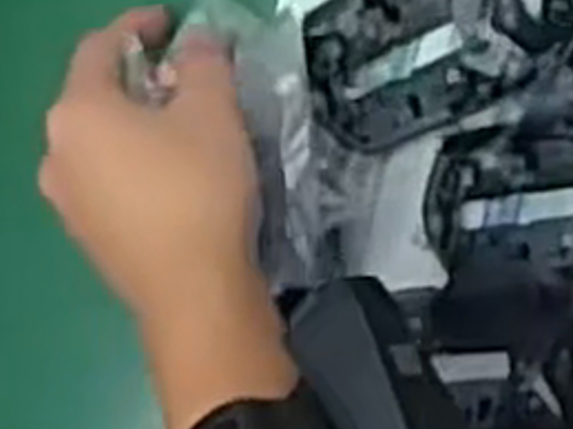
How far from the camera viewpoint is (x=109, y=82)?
63.3 cm

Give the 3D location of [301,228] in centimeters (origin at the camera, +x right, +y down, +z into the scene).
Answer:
(0.6, 0.5, 60.1)

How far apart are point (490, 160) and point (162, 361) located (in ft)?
0.54

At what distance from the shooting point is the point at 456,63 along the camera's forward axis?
65.1cm

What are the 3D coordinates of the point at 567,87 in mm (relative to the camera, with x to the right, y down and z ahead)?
(106, -48, 634)

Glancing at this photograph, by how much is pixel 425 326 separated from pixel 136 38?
0.15m

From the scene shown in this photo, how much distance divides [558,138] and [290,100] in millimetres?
114

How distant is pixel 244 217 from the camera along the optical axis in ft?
1.95

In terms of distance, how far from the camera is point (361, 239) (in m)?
0.66

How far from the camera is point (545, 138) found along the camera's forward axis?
0.63 metres

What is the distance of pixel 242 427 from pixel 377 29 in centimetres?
19.2

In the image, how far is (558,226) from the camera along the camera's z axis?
65.3 cm

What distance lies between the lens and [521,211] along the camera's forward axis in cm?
65.7

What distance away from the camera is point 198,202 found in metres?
0.58

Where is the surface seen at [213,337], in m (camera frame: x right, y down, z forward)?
(-0.023, 0.039, 0.550)

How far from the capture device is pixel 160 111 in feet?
2.03
